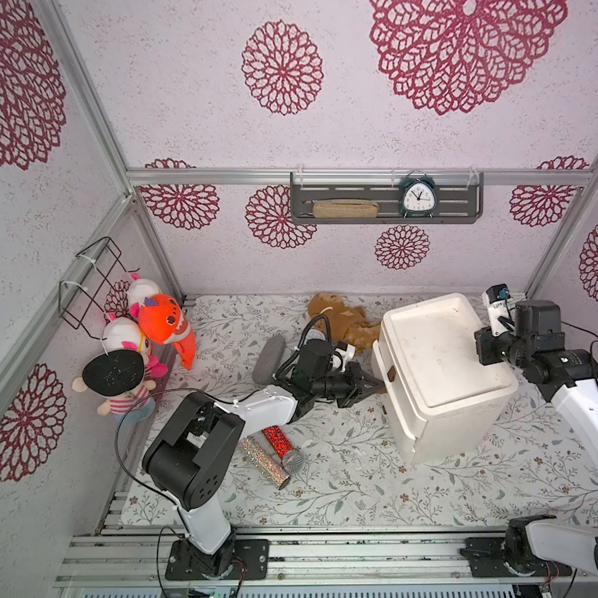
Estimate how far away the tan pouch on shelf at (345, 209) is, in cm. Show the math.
Opposite edges: (311, 209), (379, 209)
Physical size ≈ 16.6 cm
Apparent size = 379 - 311 = 68 px
Focal length ≈ 370 px
Distance from the camera = focal length * physical size / apparent size = 370 * 16.6 / 68 = 90.3 cm
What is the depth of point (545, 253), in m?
1.144
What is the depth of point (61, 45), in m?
0.726
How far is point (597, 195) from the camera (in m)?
0.967
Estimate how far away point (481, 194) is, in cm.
93.1
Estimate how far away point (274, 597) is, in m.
0.722
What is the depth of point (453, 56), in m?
0.766
